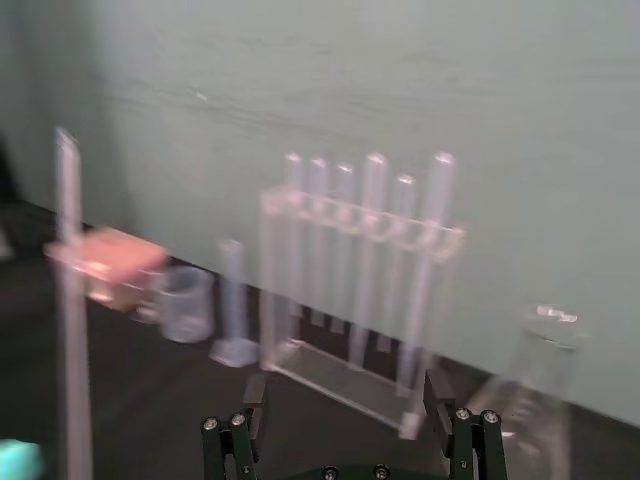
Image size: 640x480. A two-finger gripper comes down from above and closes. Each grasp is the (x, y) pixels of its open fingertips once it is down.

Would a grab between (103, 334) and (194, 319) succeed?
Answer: No

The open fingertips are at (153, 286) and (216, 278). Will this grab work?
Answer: No

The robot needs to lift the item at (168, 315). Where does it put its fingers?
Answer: [[147, 309], [220, 296]]

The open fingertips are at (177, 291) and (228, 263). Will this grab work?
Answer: No

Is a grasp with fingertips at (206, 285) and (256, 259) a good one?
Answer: Yes

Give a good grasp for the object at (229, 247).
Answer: [[212, 286], [253, 259]]

